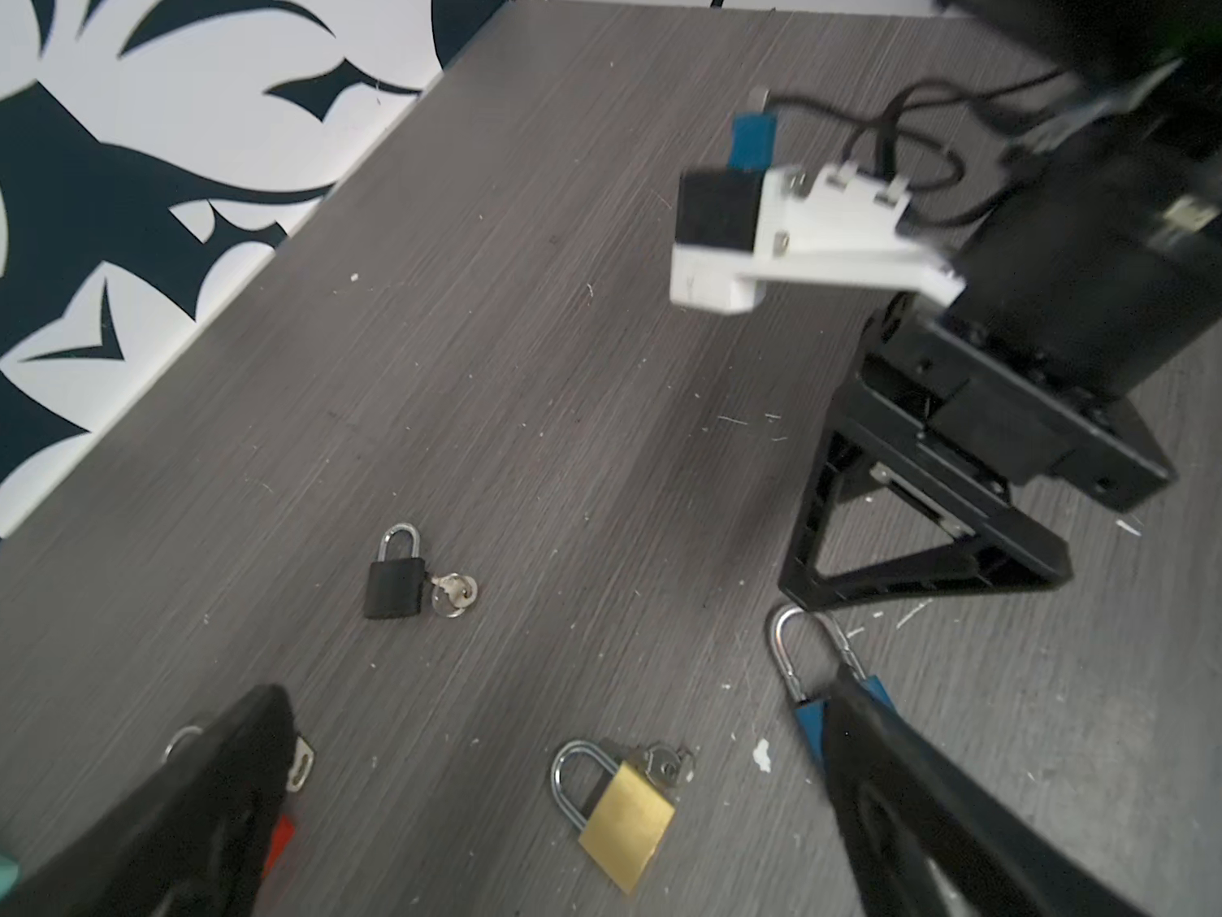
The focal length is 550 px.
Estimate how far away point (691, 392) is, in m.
0.330
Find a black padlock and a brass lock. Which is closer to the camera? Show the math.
Black padlock: at (397, 576), depth ≈ 30.8 cm
Brass lock: at (625, 827), depth ≈ 22.7 cm
Depths: 22.7 < 30.8
Closer to the camera: brass lock
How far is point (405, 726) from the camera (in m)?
0.279
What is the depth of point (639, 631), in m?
0.272
